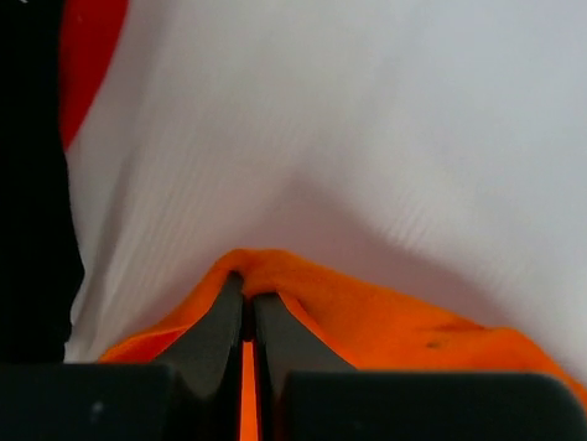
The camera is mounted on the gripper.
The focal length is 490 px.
distance from camera to the surface at x=281, y=21 ... 21.5 cm
the surface at x=281, y=156 distance from lens ... 23.0 cm
the surface at x=281, y=156–the surface at x=281, y=21 distance ... 5.9 cm
the surface at x=373, y=100 distance from lens ... 22.8 cm
